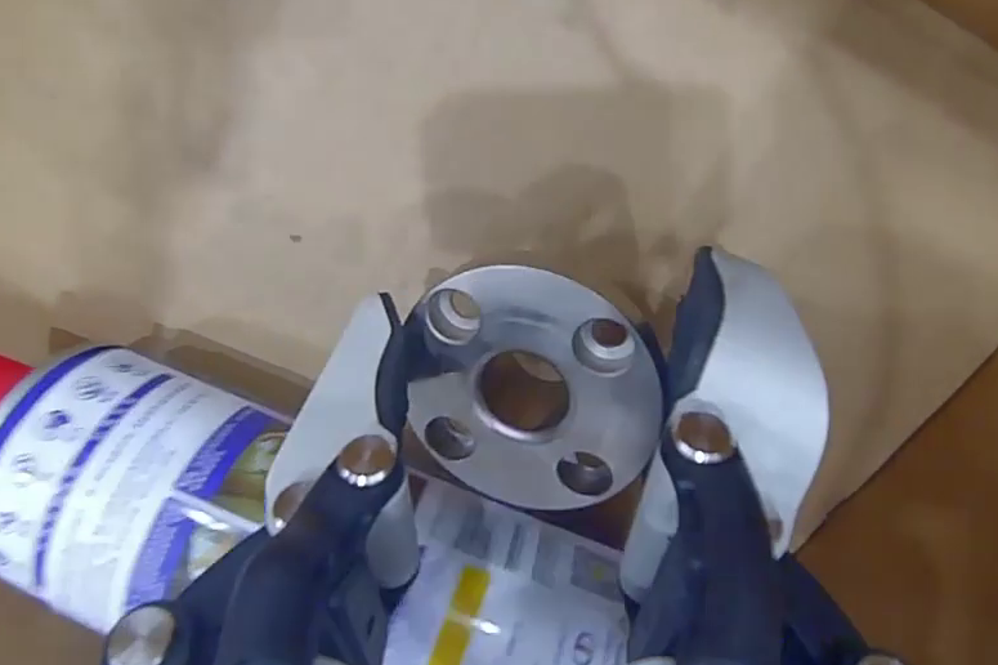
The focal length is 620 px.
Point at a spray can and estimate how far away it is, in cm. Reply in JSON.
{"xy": [104, 474], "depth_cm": 12.9}
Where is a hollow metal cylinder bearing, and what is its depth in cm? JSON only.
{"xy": [540, 409], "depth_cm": 13.0}
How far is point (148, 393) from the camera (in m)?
0.14
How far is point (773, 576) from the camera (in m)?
0.07
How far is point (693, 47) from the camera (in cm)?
13.2
